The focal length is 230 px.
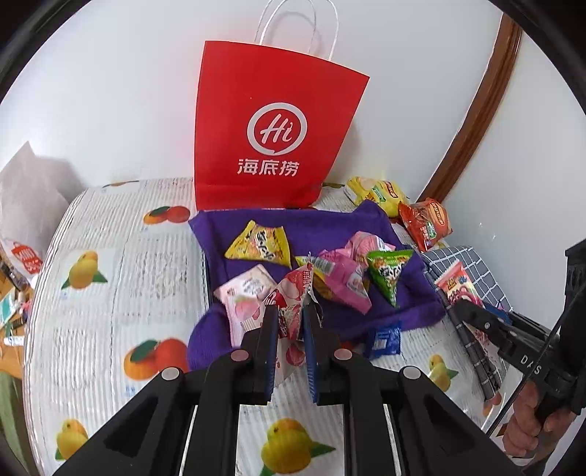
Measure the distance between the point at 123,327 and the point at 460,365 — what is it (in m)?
0.496

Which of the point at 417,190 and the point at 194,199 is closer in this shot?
the point at 194,199

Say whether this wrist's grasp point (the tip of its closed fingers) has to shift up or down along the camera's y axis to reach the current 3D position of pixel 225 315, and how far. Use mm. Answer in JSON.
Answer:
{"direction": "down", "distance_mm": 27}

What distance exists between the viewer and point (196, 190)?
328 millimetres

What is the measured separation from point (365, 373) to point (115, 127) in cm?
48.3

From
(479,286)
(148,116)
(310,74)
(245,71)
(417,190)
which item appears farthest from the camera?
(417,190)

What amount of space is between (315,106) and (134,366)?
0.388 meters

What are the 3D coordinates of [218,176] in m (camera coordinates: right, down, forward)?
(-0.107, -0.119, 0.317)

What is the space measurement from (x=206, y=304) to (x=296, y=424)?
0.170m

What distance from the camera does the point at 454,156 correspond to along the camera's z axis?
50.8 cm

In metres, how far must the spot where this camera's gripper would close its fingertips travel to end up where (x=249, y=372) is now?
0.063

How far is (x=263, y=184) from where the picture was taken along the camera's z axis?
0.351 m

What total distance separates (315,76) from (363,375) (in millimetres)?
309

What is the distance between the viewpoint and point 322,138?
0.305 metres

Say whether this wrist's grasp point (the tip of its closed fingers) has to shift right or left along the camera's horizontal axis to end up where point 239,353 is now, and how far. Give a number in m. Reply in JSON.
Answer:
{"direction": "left", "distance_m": 0.017}

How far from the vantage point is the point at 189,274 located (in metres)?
0.270

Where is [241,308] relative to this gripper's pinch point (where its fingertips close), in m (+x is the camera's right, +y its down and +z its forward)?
(-0.048, 0.020, 0.091)

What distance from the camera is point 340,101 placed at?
0.848 ft

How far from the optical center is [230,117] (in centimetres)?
24.4

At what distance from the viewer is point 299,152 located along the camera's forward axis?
31.6 centimetres

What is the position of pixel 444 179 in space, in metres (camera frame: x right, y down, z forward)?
(0.501, -0.241, 0.572)

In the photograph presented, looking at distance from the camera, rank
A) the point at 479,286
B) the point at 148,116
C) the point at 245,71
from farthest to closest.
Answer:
1. the point at 479,286
2. the point at 148,116
3. the point at 245,71

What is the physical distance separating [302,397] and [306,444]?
0.055 meters

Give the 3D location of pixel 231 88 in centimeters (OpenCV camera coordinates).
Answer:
(-6.9, -20.1, 21.1)

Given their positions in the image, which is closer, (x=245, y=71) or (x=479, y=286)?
(x=245, y=71)

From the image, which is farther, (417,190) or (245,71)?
(417,190)

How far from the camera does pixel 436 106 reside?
392 mm
